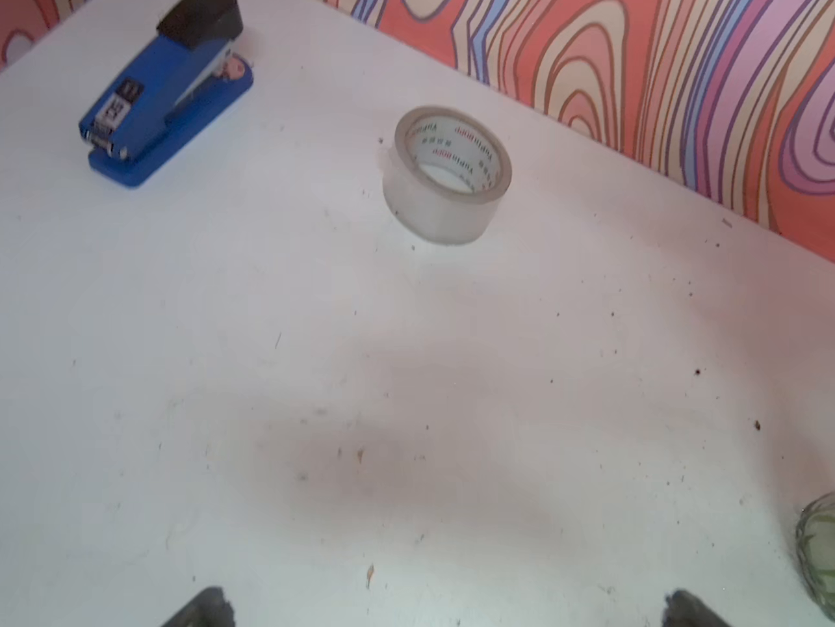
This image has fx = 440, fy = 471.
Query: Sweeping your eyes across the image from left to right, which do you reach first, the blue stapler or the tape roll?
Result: the blue stapler
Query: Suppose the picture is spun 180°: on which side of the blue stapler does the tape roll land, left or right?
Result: left
